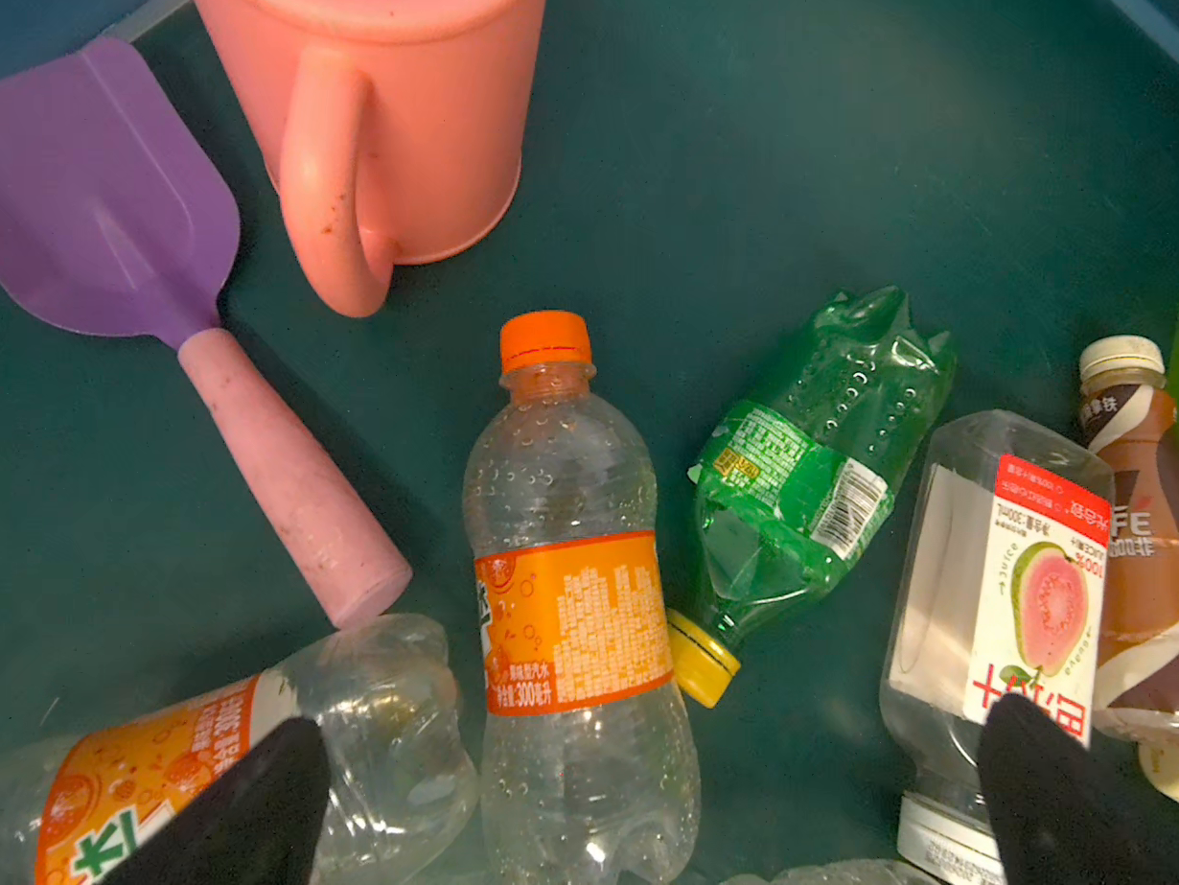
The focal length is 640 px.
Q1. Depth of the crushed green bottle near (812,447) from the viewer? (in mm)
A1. 235

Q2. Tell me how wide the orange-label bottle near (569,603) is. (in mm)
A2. 53

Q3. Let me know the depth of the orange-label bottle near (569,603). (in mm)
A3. 177

